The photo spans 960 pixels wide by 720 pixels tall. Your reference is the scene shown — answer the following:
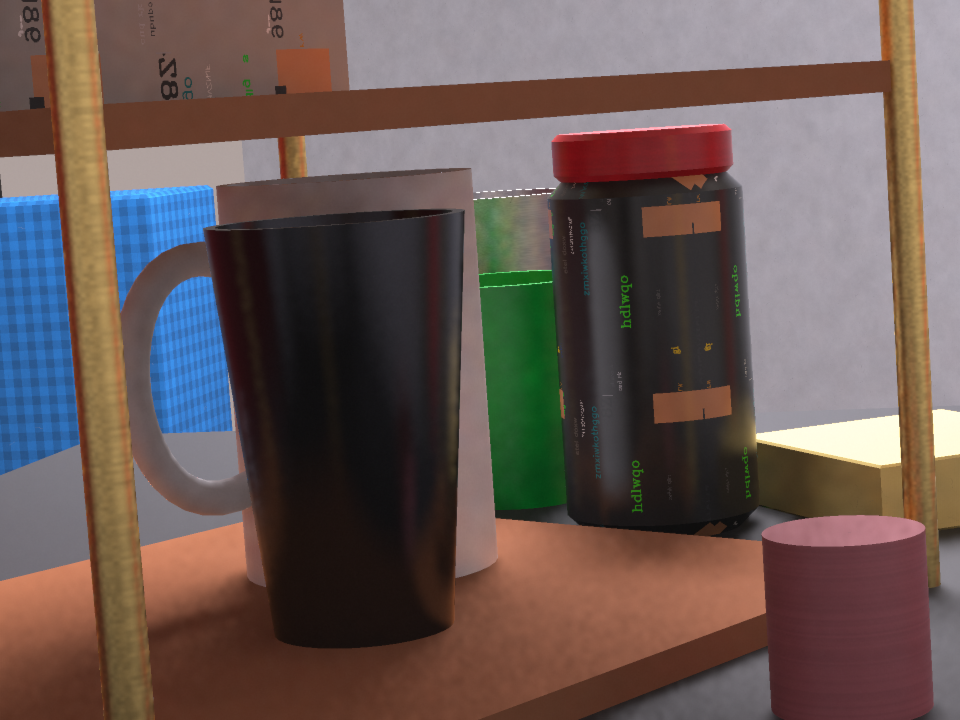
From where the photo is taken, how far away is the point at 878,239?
4856mm

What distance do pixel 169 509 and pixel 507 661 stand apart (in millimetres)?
328

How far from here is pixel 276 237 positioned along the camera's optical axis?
555 mm

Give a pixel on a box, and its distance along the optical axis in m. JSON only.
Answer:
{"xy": [854, 469], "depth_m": 0.717}

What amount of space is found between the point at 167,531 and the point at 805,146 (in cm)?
426.4

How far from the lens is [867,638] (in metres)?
0.500

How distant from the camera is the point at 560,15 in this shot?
5419 millimetres

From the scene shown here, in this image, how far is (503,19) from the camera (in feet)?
18.215

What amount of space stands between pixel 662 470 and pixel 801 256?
4.341 m

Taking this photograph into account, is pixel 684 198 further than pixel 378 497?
Yes

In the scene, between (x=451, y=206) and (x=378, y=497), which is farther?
(x=451, y=206)

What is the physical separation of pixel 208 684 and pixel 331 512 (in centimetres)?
5.2

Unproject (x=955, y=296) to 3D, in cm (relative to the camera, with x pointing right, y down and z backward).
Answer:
(97.6, -13.0, -473.8)

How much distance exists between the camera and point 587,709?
52.7 centimetres

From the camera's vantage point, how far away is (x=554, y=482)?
80.4 centimetres

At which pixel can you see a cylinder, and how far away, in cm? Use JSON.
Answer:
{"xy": [848, 618], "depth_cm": 50.0}

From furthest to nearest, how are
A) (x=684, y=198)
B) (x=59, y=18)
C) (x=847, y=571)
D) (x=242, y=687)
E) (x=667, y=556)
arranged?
(x=684, y=198) > (x=667, y=556) > (x=242, y=687) > (x=847, y=571) > (x=59, y=18)

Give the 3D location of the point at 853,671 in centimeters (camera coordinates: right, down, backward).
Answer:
(8.1, 6.8, -50.1)

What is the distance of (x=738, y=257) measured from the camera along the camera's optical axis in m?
0.729
